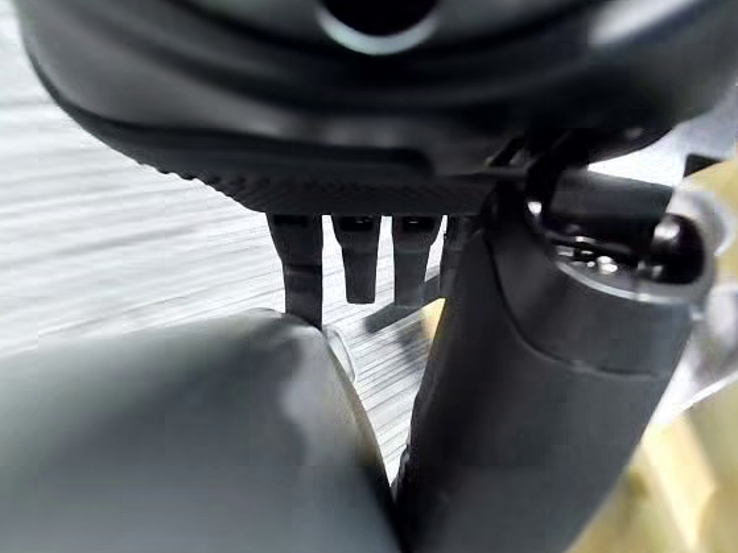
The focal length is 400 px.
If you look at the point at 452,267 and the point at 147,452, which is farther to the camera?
the point at 452,267

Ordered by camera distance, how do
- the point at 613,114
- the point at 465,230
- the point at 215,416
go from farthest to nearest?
the point at 465,230 → the point at 215,416 → the point at 613,114

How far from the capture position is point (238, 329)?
122mm

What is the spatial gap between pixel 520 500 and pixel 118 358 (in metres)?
0.098

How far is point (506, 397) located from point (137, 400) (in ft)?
0.229

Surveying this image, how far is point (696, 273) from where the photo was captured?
53mm

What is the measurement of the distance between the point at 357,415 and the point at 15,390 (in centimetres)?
7.9

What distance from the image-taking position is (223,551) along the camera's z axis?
64 mm

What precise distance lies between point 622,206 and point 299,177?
1.97 inches

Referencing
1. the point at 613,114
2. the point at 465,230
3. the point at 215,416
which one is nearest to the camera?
the point at 613,114

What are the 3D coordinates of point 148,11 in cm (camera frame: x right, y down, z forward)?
(-2.4, -2.9, 4.6)

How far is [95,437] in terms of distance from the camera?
0.072 meters

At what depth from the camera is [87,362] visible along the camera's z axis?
102mm

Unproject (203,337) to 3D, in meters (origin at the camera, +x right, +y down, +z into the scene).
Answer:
(-0.045, 0.017, 0.113)

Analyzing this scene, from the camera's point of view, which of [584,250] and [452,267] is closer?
[584,250]

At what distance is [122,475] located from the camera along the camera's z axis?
0.216ft

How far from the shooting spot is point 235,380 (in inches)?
3.62

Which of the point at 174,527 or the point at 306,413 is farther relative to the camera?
the point at 306,413

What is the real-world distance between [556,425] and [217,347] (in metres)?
0.082

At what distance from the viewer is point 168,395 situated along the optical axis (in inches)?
3.24

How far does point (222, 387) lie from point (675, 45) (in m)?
0.094

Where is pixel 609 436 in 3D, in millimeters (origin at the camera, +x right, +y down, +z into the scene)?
(39, 26, 61)

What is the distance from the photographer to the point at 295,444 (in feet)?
0.267
